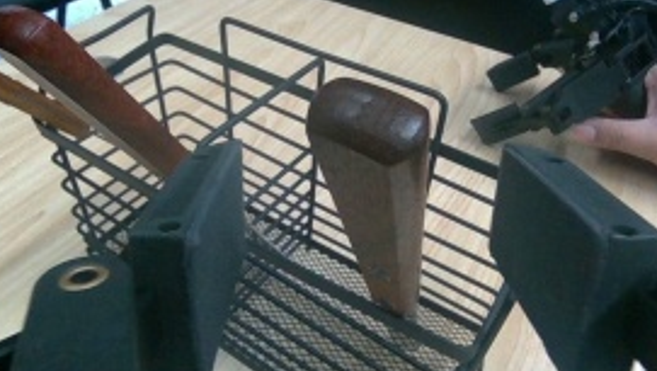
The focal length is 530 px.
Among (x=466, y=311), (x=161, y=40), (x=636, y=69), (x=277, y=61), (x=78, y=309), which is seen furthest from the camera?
(x=277, y=61)

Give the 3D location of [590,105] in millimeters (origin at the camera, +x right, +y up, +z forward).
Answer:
(180, 55, 361)

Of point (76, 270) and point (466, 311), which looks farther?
point (466, 311)

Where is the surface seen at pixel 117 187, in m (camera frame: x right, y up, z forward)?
(-0.146, -0.002, 0.362)

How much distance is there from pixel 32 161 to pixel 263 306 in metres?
0.211

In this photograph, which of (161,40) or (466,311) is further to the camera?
(466,311)

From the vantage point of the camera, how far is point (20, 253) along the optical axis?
1.048 ft

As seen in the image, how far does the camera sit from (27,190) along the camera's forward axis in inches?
14.05

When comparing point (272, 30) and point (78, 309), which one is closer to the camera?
point (78, 309)

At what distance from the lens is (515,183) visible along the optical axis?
0.319ft

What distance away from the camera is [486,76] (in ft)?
1.630

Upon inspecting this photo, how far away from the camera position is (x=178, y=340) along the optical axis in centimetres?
7.4

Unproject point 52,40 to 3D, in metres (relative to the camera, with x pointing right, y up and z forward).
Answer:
(-0.054, 0.028, 0.101)

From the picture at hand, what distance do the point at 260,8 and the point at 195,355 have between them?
21.53 inches

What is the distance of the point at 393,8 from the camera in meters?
1.429

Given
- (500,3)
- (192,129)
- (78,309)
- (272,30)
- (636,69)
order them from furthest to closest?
1. (500,3)
2. (272,30)
3. (192,129)
4. (636,69)
5. (78,309)

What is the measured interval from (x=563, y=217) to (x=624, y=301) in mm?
14

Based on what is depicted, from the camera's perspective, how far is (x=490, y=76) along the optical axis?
0.472 meters

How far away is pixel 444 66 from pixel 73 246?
1.176 ft

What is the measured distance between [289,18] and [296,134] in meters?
0.197

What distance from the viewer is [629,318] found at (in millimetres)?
76

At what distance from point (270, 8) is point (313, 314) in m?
0.387

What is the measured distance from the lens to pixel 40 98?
0.681ft
